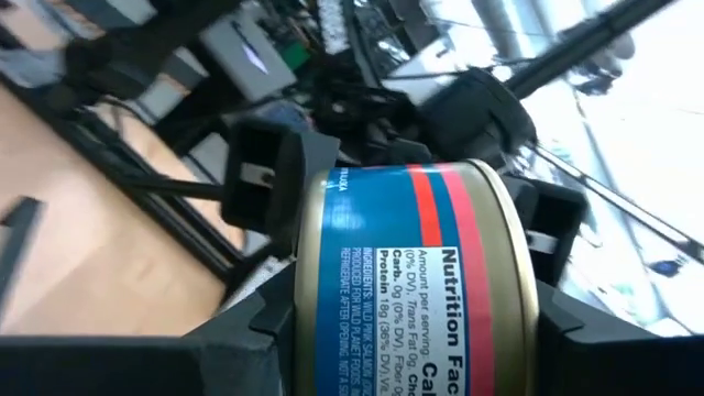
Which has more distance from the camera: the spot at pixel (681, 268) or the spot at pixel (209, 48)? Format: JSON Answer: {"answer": "spot at pixel (681, 268)"}
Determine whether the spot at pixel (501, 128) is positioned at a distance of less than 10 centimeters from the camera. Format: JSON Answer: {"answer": false}
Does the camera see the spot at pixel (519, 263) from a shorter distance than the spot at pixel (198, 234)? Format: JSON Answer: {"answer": true}
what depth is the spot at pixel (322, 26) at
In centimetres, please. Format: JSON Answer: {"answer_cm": 31.8}
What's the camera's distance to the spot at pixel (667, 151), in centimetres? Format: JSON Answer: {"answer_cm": 314.1}
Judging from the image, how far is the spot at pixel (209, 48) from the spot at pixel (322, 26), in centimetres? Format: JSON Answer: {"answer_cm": 54.8}
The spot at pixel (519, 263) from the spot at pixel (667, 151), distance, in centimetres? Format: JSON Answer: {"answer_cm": 415.0}
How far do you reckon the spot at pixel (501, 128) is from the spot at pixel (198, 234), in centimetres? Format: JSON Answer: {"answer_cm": 54.0}
